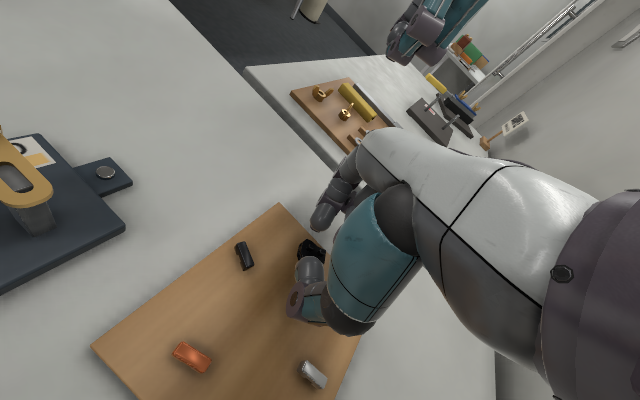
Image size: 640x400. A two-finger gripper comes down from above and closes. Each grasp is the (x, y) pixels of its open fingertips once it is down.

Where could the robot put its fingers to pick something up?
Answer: [[222, 264], [260, 251]]

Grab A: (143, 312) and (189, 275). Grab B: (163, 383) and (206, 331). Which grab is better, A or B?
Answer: B

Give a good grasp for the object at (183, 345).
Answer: [[168, 390], [208, 331]]

